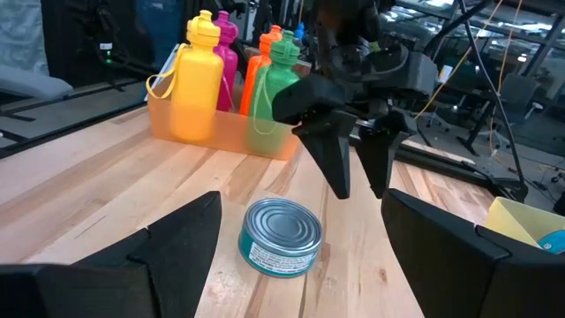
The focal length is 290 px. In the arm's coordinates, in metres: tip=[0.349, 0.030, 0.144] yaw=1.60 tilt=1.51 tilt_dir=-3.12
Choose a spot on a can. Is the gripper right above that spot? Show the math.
Can: pixel (282, 238)
Spot straight below the gripper: below the picture
Offset right in the picture ≈ 0.019 m
Offset up in the picture ≈ 0.134 m
Picture right, in the arm's axes = (cos(yaw), sin(yaw)) = (cos(1.60), sin(1.60)) = (-0.029, 1.000)
Picture up, in the arm's axes = (-sin(yaw), cos(yaw)) = (-1.000, -0.029)
Move = offset right × picture right + offset up × picture up = 0.019 × (-0.029, 1.000) + 0.134 × (-1.000, -0.029) = (-0.135, 0.015) m
New position = tip + move = (0.349, 0.030) + (-0.135, 0.015) = (0.214, 0.045) m
Length of the move = √((-0.135)² + 0.015²) = 0.136 m
Lined up (within 0.02 m)? 0.136 ≥ 0.02, so no
